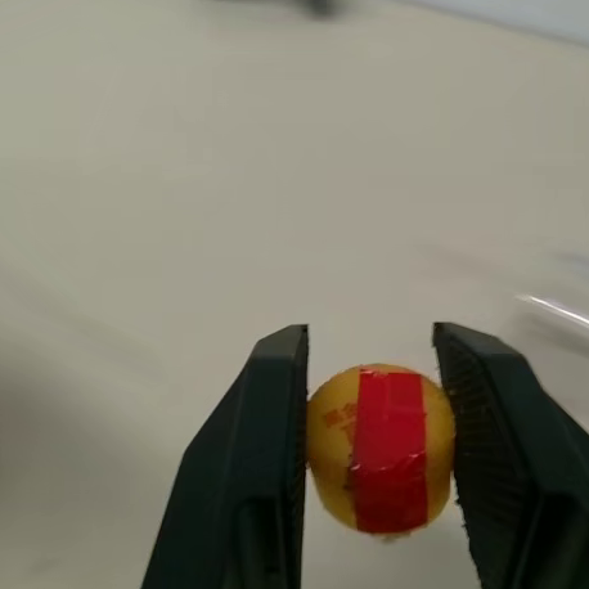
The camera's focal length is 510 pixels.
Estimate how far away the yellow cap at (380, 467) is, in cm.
7.8
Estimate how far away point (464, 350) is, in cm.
8.1
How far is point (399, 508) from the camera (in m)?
0.075
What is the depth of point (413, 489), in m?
0.074
